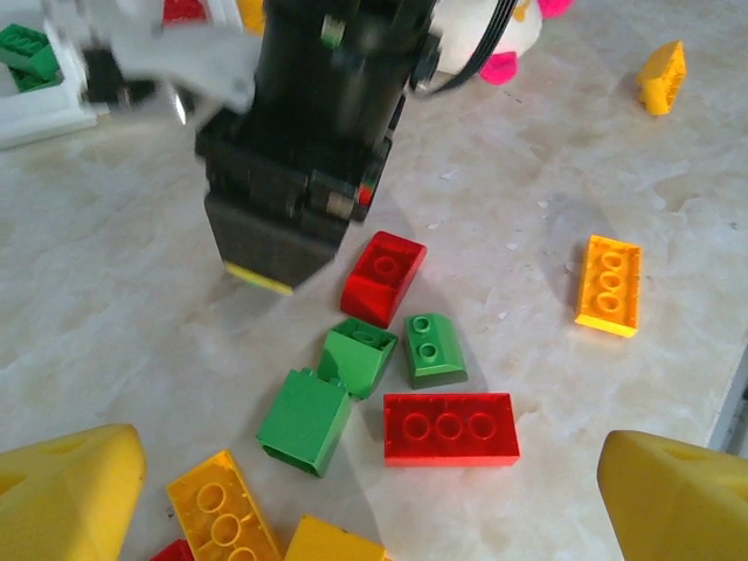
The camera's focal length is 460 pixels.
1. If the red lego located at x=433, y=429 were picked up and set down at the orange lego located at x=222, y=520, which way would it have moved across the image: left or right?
left
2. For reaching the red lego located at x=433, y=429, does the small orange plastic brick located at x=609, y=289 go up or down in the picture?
down
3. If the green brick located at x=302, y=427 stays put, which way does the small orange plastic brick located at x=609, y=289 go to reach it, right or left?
left
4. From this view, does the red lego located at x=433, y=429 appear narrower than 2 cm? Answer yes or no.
No.
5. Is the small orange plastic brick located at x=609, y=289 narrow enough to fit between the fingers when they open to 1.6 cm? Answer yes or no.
No.
